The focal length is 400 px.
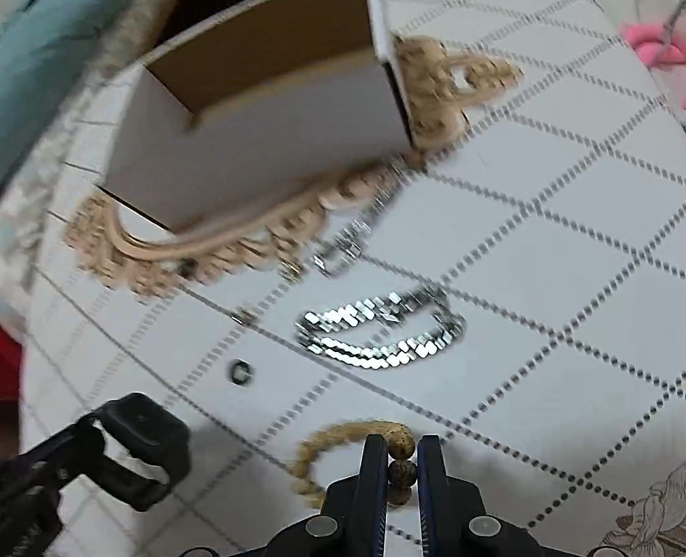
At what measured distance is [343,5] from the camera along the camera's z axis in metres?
0.232

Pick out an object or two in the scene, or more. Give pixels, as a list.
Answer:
- bead bracelet (333, 449)

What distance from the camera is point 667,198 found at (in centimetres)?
16.2

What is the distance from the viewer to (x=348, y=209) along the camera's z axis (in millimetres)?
222

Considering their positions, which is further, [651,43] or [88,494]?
[651,43]

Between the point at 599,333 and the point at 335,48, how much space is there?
0.843 feet

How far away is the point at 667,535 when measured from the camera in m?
0.111

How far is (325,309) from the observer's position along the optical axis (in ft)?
0.677

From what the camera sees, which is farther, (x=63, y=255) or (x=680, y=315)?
(x=63, y=255)

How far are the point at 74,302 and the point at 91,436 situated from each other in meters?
0.188

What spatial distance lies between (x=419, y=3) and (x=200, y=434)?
0.350 metres

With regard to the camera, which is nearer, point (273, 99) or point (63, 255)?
point (273, 99)

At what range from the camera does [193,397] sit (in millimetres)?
218

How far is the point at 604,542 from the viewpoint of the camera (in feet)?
0.402

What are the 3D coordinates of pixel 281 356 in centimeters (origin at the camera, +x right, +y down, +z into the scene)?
(-3.3, 4.0, 20.6)

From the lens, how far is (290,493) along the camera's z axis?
181 mm

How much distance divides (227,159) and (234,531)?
20.3 cm

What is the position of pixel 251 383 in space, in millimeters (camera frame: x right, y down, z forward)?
(-50, 55, 208)
